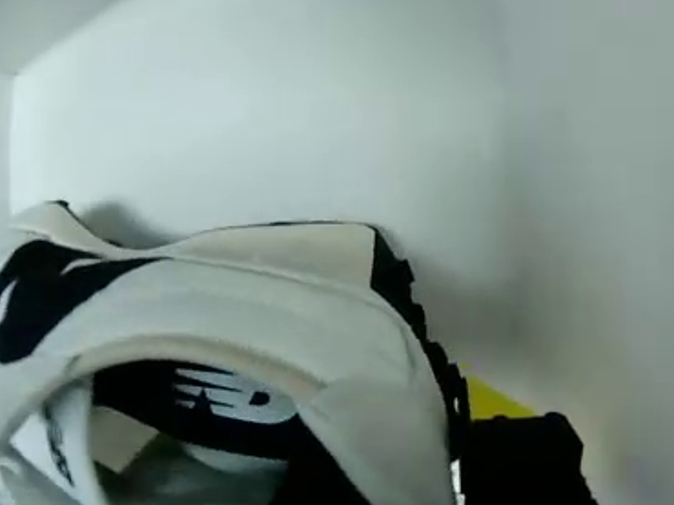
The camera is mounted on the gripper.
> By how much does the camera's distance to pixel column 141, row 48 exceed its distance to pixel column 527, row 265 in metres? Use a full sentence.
The difference in camera distance, pixel column 141, row 48 minus pixel column 527, row 265, is 0.037 m.
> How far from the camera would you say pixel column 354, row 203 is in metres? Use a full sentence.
In camera coordinates, pixel column 354, row 203 has a depth of 0.153 m.
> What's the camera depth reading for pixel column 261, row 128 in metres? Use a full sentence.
From the lens, pixel column 261, row 128 is about 0.159 m away.
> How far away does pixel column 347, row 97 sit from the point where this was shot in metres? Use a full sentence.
Pixel column 347, row 97 has a depth from the camera of 0.146 m.
